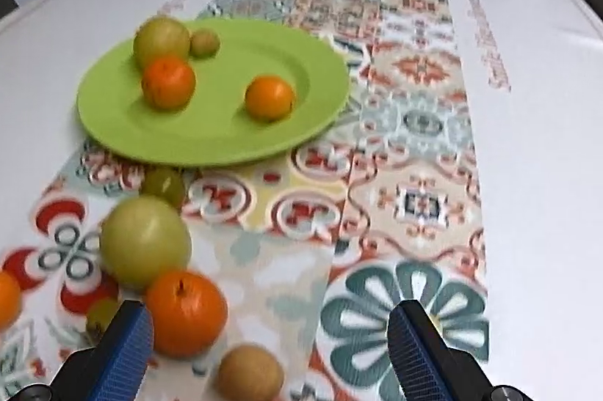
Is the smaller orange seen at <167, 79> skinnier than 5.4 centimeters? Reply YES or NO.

YES

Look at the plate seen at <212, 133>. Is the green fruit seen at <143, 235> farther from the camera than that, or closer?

closer

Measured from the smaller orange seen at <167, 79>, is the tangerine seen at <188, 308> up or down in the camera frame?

down

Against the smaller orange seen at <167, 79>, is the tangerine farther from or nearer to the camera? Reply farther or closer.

closer

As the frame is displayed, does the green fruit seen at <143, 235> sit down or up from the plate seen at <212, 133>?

down

